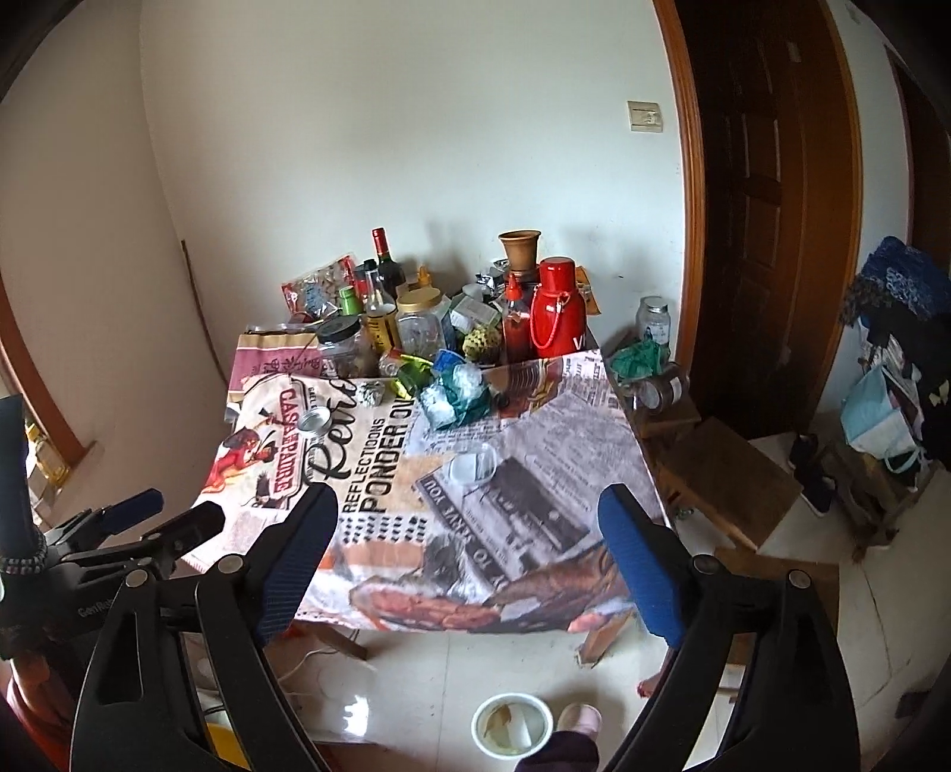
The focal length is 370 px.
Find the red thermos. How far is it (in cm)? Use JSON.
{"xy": [559, 309], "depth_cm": 60.3}
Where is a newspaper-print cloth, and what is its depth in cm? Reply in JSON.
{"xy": [381, 475], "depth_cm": 53.1}
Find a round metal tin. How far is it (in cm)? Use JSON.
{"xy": [315, 420], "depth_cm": 66.8}
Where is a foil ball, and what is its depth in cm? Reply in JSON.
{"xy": [370, 392], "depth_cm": 66.4}
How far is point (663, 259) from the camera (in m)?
0.86
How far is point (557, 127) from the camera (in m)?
0.69
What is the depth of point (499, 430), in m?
0.57
